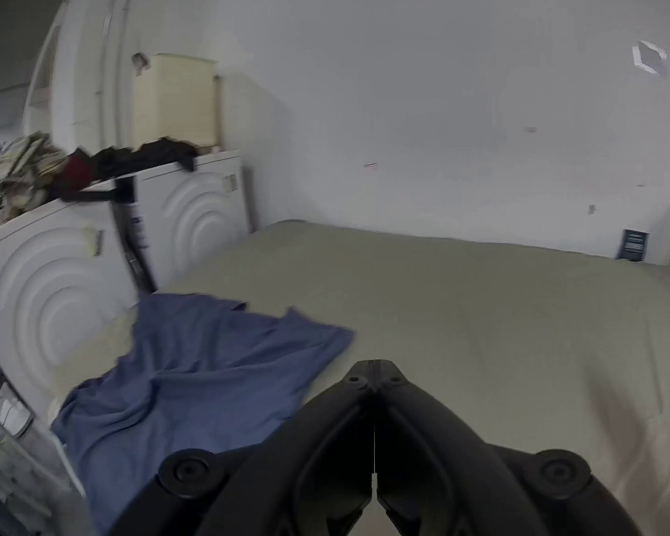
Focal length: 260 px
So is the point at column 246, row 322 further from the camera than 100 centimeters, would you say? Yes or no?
No.

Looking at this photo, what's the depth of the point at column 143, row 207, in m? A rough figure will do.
0.71 meters.

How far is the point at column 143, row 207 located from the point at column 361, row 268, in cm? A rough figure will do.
73 centimeters.

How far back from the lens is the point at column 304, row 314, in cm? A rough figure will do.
58 centimeters.

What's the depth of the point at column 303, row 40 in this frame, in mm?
896 millimeters.

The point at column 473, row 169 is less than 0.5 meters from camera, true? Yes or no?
No.

